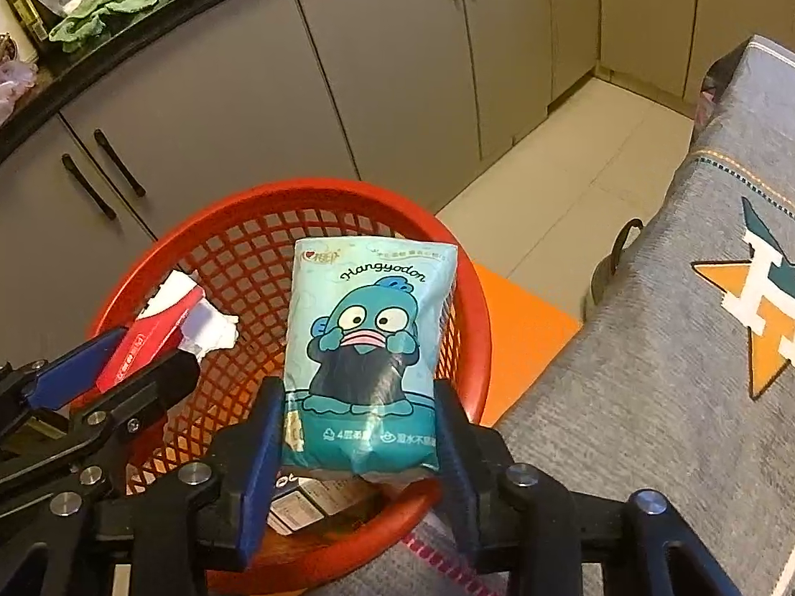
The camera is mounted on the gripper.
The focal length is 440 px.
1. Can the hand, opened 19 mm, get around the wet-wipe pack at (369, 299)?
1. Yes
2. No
2. No
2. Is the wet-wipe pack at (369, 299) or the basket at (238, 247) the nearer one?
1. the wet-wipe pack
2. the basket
1. the wet-wipe pack
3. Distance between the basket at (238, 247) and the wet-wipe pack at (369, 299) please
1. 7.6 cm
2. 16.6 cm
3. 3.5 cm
2. 16.6 cm
